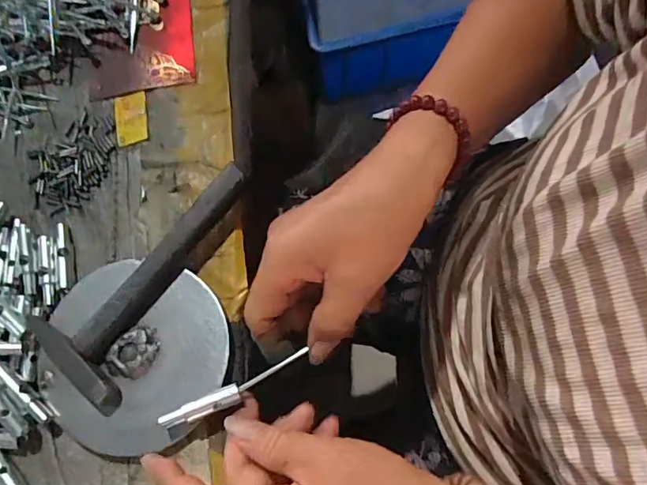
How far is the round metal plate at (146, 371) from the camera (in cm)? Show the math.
Edges: (135, 259), (135, 458)
Physical span parallel to the image plane ≈ 12.8 cm
Span in pixels = 458 − 259 = 199 px
Focal length ≈ 480 px
Distance from the camera = focal length × physical span / span in pixels = 480 × 12.8 / 199 = 30.9 cm
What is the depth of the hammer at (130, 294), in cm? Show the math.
Edges: (34, 341), (248, 176)
Physical span parallel to the image plane ≈ 17.9 cm
Span in pixels = √((248 − 34)² + (341 − 176)²) = 270 px
Distance from the camera = focal length × physical span / span in pixels = 480 × 17.9 / 270 = 31.8 cm
